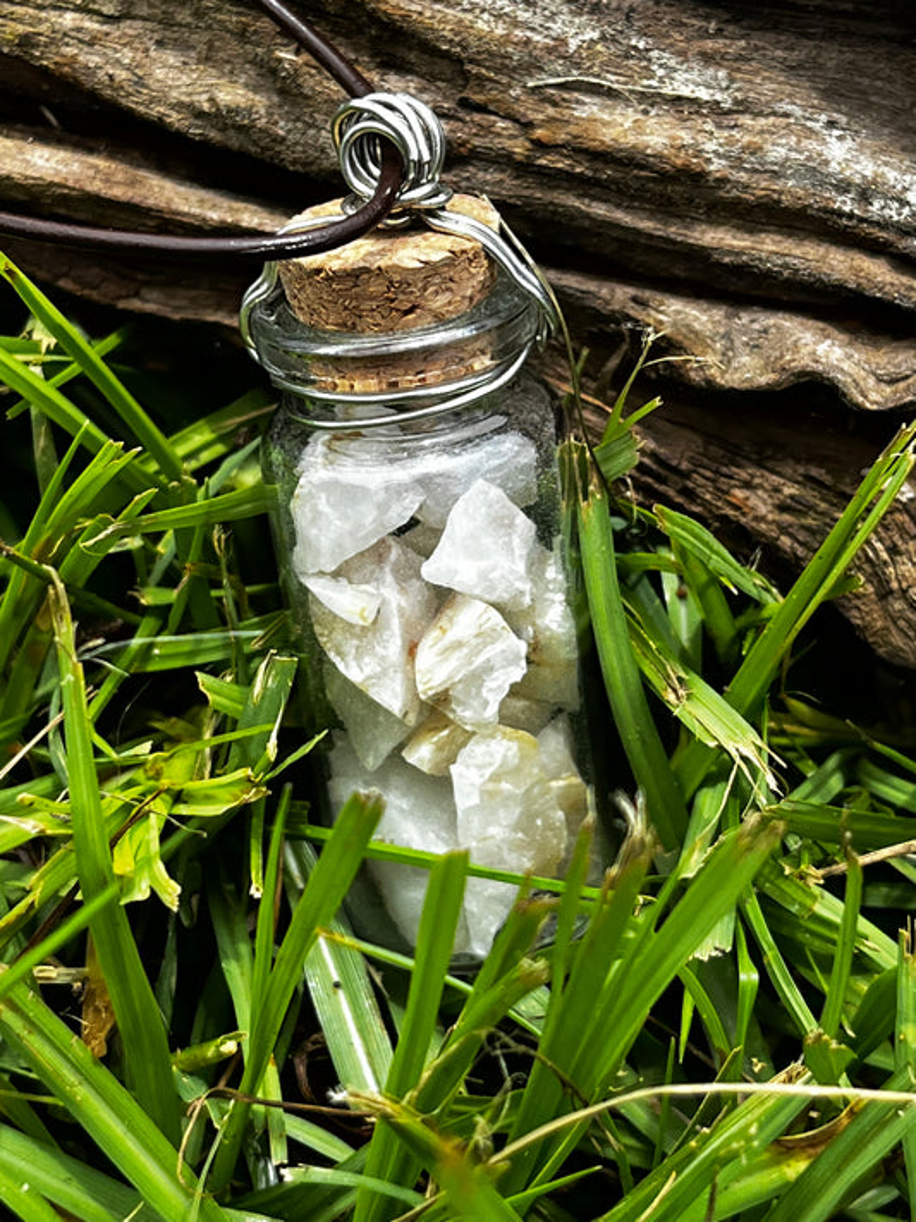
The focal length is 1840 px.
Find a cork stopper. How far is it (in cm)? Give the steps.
Position in the image: (390, 275)
Opposite edges: (287, 298), (487, 256)
Apparent span = √((487 − 287)² + (298 − 256)²) = 204 px
Actual span ≈ 1.4 cm
Distance from the camera = focal length × actual span / apparent span = 1840 × 1.4 / 204 = 12.6 cm
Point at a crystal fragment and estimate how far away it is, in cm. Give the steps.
Position in the image: (504, 822)
Opposite edges: (483, 954), (509, 729)
Apparent span = √((509 − 483)² + (954 − 729)²) = 226 px
Actual span ≈ 1.6 cm
Distance from the camera = focal length × actual span / apparent span = 1840 × 1.6 / 226 = 13.0 cm
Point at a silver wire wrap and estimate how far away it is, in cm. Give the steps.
Position in the image: (415, 203)
Opposite edges: (353, 100), (500, 385)
Apparent span = √((500 − 353)² + (385 − 100)²) = 321 px
Actual span ≈ 2.2 cm
Distance from the camera = focal length × actual span / apparent span = 1840 × 2.2 / 321 = 12.6 cm
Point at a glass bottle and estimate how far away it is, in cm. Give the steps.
Position in the image: (433, 595)
Opposite edges: (392, 332), (480, 956)
Apparent span = √((480 − 392)² + (956 − 332)²) = 630 px
Actual span ≈ 4.4 cm
Distance from the camera = focal length × actual span / apparent span = 1840 × 4.4 / 630 = 12.9 cm
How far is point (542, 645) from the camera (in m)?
0.131
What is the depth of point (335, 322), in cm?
12.5
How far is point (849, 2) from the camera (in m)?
0.138
